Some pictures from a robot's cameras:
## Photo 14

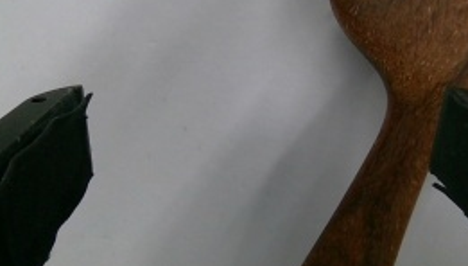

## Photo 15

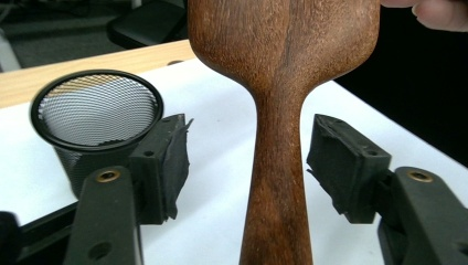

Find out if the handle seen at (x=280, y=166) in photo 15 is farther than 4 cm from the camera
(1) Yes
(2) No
(1)
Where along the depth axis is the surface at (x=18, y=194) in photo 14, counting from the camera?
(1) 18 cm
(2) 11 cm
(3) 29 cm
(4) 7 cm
(4)
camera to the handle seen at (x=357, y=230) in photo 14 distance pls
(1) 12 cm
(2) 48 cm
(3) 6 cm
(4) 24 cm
(1)
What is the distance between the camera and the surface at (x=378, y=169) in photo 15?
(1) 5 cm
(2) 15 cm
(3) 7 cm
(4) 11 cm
(3)
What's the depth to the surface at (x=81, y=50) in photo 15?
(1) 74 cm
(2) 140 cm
(2)
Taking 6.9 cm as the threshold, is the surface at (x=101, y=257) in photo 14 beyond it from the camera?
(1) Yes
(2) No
(1)
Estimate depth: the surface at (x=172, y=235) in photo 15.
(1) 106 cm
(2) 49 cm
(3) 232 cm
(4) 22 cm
(4)
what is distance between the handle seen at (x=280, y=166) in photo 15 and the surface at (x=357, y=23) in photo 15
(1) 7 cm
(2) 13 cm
(1)
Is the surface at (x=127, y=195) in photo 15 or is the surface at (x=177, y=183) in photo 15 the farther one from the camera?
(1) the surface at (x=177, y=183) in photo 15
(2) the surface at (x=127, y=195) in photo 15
(1)
